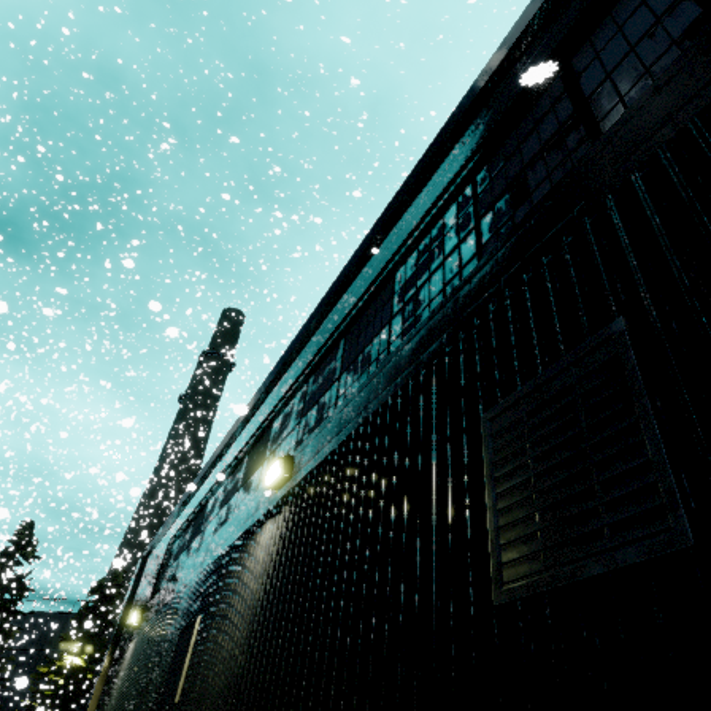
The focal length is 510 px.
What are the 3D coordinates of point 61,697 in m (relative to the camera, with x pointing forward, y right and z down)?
(42.48, -22.59, 26.58)

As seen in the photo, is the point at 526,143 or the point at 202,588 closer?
the point at 526,143

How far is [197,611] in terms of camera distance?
7724mm

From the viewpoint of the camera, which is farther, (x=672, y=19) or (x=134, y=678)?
(x=134, y=678)

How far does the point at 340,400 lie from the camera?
585cm

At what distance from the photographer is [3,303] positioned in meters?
6.53

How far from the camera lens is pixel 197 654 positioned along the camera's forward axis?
6.81 metres

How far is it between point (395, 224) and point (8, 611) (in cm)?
5559

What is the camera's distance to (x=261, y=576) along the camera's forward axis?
18.4ft

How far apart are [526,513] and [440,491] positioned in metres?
0.81

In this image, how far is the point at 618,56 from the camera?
3223mm

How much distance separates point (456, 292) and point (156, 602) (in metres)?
11.1

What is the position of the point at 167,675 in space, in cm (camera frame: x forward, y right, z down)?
(796, -275, 476)

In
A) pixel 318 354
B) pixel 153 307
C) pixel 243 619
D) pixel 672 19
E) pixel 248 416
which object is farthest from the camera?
pixel 248 416

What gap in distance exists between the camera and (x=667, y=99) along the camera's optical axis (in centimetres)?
242

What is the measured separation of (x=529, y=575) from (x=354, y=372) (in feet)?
12.5

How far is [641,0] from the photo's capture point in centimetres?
320

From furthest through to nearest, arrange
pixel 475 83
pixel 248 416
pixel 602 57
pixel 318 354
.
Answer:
pixel 248 416 > pixel 318 354 > pixel 475 83 > pixel 602 57

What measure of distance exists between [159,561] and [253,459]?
7.02 metres

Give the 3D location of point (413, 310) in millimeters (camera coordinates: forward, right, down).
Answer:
(4857, 574, -436)

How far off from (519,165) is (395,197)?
2.04 metres

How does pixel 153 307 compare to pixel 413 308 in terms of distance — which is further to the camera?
pixel 153 307

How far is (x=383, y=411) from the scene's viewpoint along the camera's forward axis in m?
4.25
